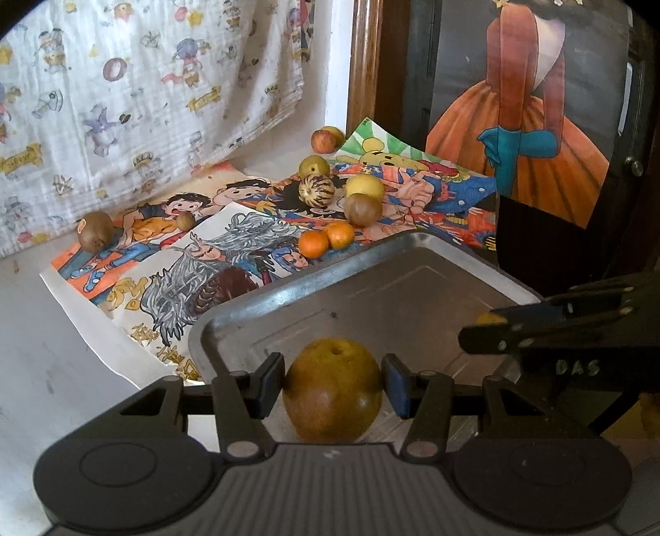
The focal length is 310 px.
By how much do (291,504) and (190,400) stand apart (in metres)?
0.056

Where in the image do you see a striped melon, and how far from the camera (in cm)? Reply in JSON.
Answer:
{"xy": [317, 189], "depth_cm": 41.8}

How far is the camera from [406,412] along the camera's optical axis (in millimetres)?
100

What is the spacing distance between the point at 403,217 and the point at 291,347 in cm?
28.3

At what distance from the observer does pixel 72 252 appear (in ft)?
1.021

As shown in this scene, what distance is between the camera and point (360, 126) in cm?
71.1

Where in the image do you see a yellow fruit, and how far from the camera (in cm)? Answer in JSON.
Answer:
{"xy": [364, 186], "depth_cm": 42.4}

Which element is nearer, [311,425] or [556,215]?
[311,425]

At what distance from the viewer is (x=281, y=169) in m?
0.595

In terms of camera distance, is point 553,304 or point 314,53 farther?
point 314,53

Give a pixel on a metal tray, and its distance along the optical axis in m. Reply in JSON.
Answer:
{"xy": [413, 252], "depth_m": 0.353}

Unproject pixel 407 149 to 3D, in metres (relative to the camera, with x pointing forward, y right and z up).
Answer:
(0.719, 0.193, 0.355)

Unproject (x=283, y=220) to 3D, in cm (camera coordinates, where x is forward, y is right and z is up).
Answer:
(40.0, -6.6, 8.8)

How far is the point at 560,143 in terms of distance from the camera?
645mm

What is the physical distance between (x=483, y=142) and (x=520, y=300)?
71.9cm

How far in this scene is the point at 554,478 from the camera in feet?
0.132

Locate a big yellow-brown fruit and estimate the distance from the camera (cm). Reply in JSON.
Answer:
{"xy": [332, 412], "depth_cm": 11.1}

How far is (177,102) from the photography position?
35.9cm

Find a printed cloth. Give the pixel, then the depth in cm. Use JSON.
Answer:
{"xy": [144, 103], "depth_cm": 31.4}

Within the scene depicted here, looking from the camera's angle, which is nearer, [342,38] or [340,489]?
[340,489]

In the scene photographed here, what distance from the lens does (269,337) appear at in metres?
0.244

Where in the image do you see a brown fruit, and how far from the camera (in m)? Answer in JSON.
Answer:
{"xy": [363, 209], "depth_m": 0.384}

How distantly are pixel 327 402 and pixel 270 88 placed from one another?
603mm
